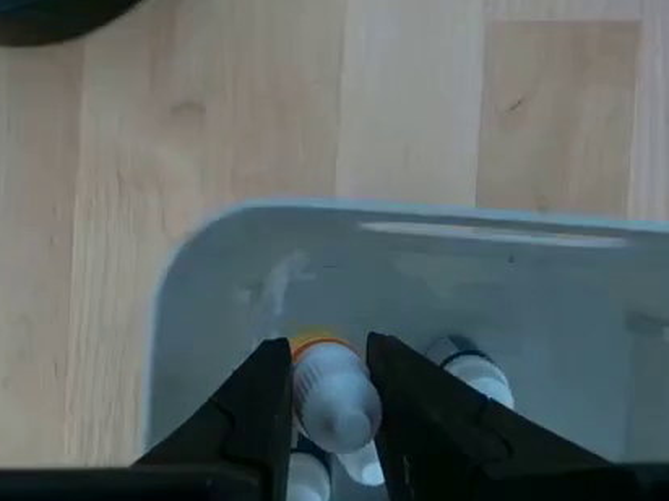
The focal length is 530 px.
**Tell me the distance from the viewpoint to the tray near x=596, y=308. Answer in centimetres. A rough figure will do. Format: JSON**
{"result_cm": 17}

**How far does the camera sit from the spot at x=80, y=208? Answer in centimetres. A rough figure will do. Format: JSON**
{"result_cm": 18}

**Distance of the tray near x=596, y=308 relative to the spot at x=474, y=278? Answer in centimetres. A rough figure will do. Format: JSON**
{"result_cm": 4}

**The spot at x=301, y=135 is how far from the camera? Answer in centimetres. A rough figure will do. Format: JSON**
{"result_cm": 18}

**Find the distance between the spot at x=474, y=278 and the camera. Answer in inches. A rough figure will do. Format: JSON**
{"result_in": 6}

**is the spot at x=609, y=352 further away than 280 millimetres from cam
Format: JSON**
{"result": false}

